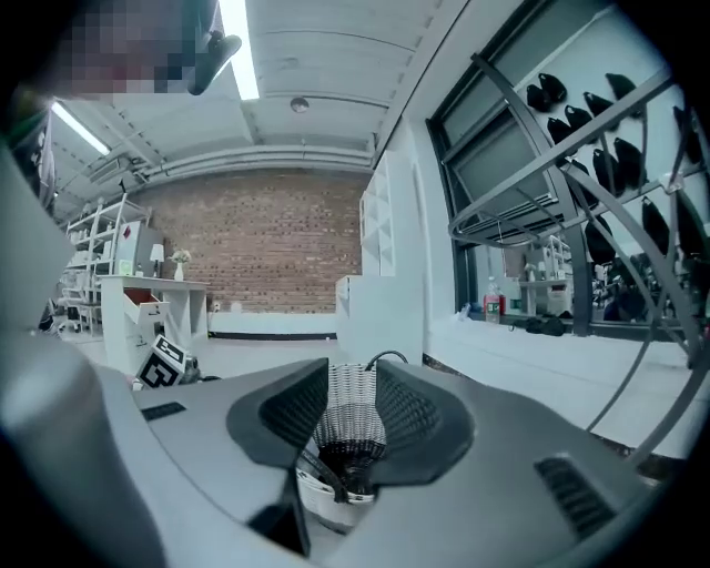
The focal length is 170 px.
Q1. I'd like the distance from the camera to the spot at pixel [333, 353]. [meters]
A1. roughly 1.70 m

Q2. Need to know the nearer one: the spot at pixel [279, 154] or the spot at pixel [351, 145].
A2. the spot at pixel [279, 154]

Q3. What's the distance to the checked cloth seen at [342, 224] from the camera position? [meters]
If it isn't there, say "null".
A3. null

